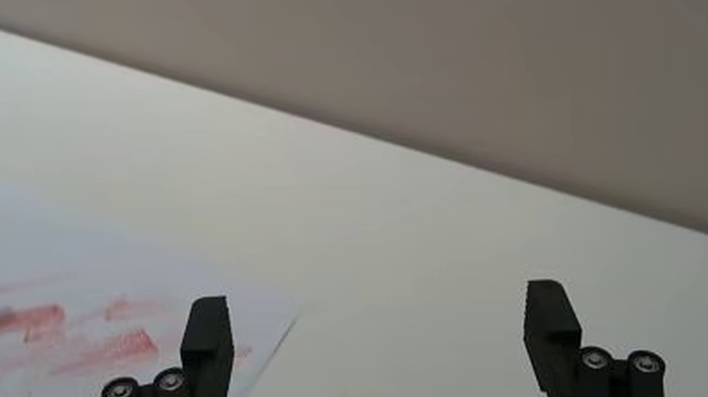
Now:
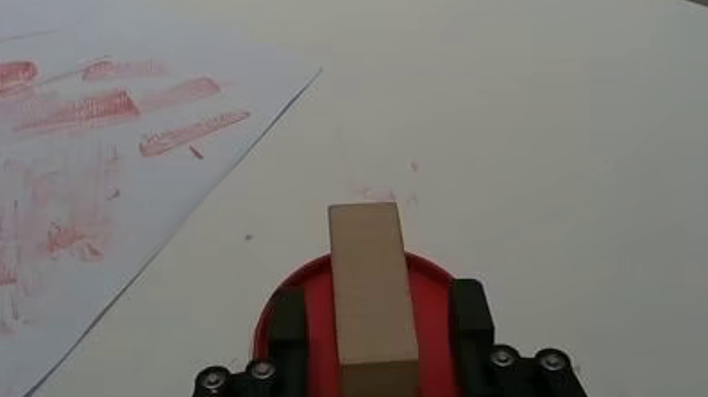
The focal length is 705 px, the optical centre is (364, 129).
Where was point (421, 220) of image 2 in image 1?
out of view
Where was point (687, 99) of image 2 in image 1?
[614, 306]
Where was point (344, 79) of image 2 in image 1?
[330, 306]
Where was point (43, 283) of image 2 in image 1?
out of view
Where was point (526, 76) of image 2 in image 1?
[481, 293]
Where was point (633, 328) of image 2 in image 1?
out of view
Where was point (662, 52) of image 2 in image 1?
[591, 264]
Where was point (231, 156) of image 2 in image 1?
[240, 387]
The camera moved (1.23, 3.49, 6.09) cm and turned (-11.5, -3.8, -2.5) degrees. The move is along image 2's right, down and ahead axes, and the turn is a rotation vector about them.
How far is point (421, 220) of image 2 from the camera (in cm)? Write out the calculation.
Same point in image 1: out of view, so can't triangulate
Estimated depth ~ 23.0 cm
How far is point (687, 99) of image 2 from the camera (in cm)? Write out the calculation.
Same point in image 1: (614, 306)
Lens distortion: small
Without the rotation = (614, 306) rotated by (11.5, 3.8, 2.5) degrees = (654, 175)
Disparity in y = 175 - 99 = 76 px
Pixels from centre = 175 - 129 = 46 px
Depth = (focal length * move down - pixels from centre * move ahead) / disparity = (705 * 3.49 - 46 * 6.09) / 76 = (2460.45 - 280.14) / 76 = 2180.31 / 76 = 28.7 cm
